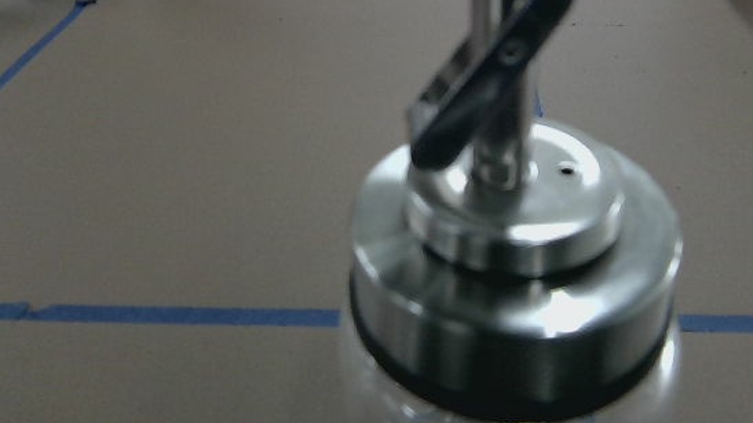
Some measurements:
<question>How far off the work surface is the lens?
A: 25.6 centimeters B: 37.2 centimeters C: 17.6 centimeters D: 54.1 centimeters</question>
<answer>A</answer>
